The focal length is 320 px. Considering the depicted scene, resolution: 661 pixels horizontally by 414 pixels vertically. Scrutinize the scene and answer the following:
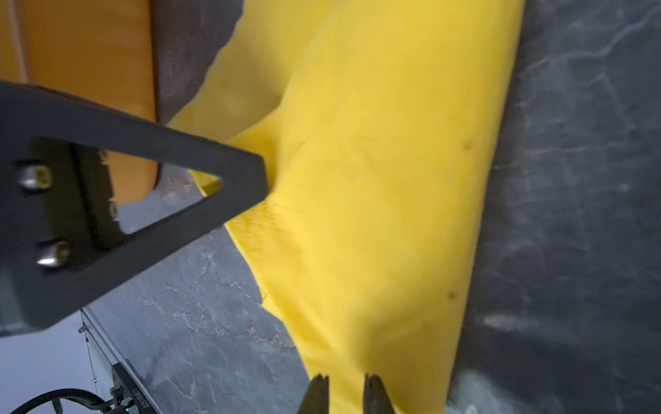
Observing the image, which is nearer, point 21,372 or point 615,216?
point 615,216

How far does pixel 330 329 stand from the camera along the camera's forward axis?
11.0 centimetres

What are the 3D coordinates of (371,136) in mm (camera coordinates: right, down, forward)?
(12, -18, 90)

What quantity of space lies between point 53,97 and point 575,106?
131mm

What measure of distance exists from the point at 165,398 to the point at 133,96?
0.914ft

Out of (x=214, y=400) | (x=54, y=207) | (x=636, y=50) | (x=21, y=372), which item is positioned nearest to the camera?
(x=636, y=50)

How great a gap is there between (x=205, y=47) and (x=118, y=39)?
2.78 inches

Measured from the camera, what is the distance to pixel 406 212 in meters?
0.089

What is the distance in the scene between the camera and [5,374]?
576 mm

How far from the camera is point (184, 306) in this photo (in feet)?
0.838

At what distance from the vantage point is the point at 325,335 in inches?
4.47

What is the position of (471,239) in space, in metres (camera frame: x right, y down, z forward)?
(0.039, 0.008, 0.087)

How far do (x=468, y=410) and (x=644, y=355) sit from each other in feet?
0.168

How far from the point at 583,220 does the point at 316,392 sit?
7.7 centimetres

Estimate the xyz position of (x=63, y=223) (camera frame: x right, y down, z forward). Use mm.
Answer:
(-78, 5, 98)

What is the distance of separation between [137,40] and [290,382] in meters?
0.215

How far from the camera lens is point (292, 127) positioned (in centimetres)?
11.1

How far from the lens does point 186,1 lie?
0.589ft

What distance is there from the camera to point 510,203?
0.083 meters

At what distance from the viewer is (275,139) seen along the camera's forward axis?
0.384 ft

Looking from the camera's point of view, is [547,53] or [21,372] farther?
[21,372]

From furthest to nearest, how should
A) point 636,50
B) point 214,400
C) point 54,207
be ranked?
point 214,400 > point 54,207 > point 636,50

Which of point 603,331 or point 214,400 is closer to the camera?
point 603,331
